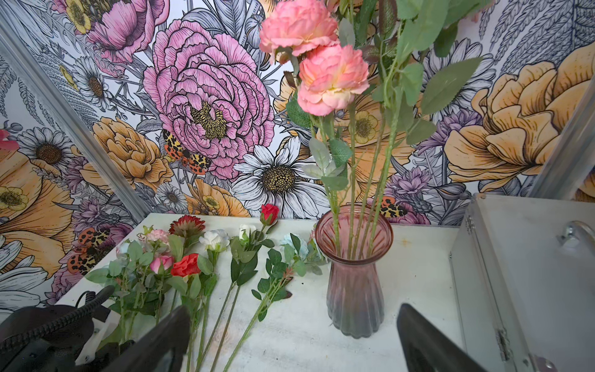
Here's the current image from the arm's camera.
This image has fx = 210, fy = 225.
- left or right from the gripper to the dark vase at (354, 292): right
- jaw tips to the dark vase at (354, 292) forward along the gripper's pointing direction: 15.2 cm
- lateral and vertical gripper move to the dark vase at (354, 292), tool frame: right 9.0 cm, down 16.9 cm
